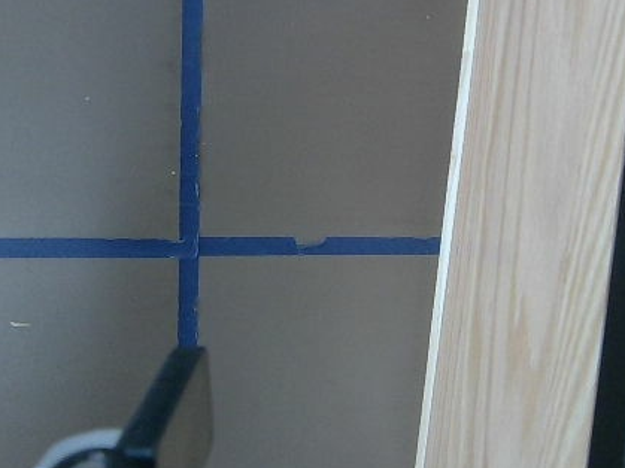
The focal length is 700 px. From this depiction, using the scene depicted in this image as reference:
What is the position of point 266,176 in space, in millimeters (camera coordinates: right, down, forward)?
(-24, -30, 360)

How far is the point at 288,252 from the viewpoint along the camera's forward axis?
36.9cm

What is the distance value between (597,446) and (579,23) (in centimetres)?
16.3

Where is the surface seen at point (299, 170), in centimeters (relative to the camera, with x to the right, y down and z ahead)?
(-0.7, -3.3, 36.2)

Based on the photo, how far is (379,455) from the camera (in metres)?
0.396

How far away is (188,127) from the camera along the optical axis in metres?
0.351

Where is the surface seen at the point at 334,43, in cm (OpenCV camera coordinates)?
(1.1, -9.7, 35.3)

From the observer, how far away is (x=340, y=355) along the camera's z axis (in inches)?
15.05

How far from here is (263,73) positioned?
0.351 metres

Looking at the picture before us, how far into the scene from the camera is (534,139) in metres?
0.271

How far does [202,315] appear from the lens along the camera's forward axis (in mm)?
369

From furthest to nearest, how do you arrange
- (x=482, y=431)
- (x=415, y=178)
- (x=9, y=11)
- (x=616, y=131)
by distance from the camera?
(x=415, y=178) > (x=9, y=11) > (x=482, y=431) > (x=616, y=131)

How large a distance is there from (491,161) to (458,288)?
6.8cm

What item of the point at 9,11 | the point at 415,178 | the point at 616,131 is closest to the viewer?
the point at 616,131

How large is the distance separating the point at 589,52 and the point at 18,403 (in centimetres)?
31.3

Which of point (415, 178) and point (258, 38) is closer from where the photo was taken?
point (258, 38)

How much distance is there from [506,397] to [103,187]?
0.701ft

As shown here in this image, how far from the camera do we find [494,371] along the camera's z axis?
297 mm

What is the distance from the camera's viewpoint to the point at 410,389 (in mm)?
391

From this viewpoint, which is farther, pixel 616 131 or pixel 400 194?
pixel 400 194

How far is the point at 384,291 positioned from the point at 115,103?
0.168 m

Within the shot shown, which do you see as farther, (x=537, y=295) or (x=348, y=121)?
(x=348, y=121)

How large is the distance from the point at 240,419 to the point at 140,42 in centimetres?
20.1
